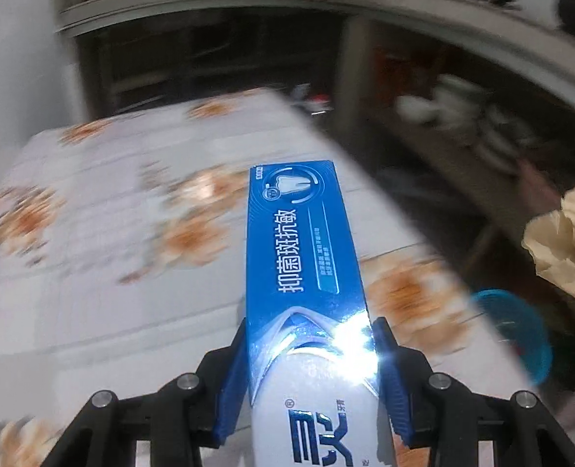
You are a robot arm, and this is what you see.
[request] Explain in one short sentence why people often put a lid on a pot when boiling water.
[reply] A lid traps heat and steam, so the water boils faster and uses less energy.
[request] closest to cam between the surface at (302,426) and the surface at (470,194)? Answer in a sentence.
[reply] The nearer one is the surface at (302,426).
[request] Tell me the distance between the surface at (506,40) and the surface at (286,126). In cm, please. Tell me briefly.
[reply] Around 46.6 cm.
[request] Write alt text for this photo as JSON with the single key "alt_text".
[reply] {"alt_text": "A shiny blue and white package with Chinese lettering held between dark gripper fingers, with a blurred indoor scene behind it."}
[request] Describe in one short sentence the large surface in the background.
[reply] It is a pale tabletop or cover with a blurry pattern of orange-brown flowers.
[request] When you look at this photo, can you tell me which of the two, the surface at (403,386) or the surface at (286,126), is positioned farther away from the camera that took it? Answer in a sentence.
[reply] I'd go with the surface at (286,126).
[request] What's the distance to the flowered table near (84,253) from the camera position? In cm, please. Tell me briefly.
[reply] 25.8 cm, roughly.
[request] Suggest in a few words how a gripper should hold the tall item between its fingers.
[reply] Gently, by both sides, without squeezing hard.
